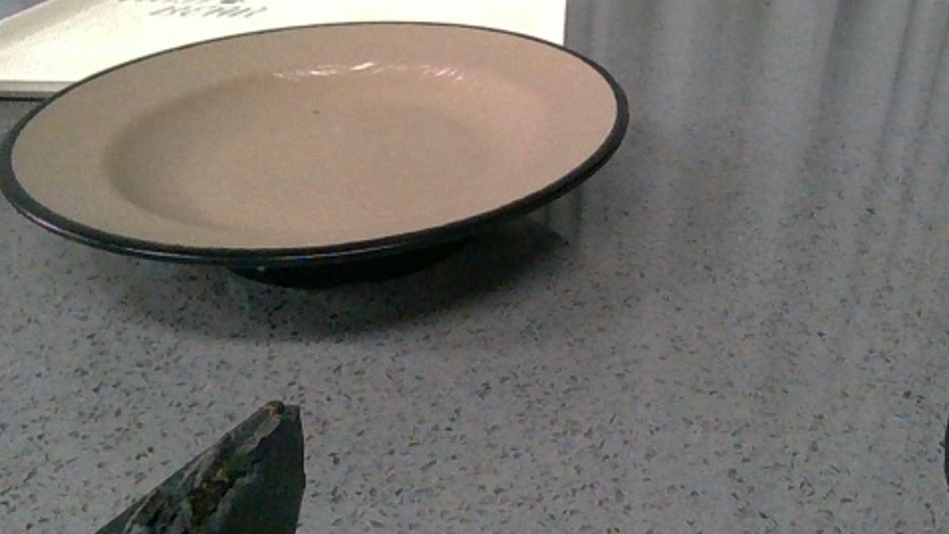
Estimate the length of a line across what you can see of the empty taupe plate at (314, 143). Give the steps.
Actual size ≈ 20.5 cm
Edge pixels: (0, 188), (627, 125)
Size in the image = √((627 - 0)² + (188 - 125)²) = 630 px
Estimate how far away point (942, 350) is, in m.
0.250
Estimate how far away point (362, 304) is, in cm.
26.7
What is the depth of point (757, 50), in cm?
53.8
